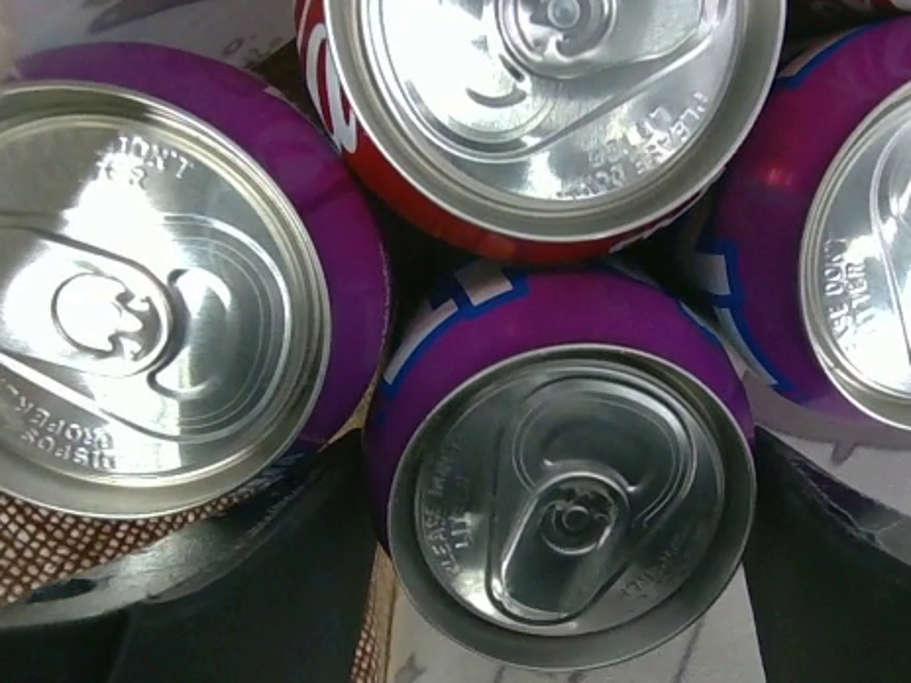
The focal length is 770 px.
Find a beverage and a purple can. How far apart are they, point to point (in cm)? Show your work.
Beverage: at (536, 71), depth: about 9.1 cm
Purple can: at (558, 432), depth: about 10.5 cm
Offset in the image plane: about 4.4 cm
Depth offset = 10.5 - 9.1 = 1.4 cm
Distance = sqrt(offset in the image plane^2 + depth offset^2) = sqrt(4.4^2 + 1.4^2) = 4.6 cm
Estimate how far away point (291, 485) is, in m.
0.111
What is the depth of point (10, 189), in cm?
8.8
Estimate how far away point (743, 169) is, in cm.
10.9
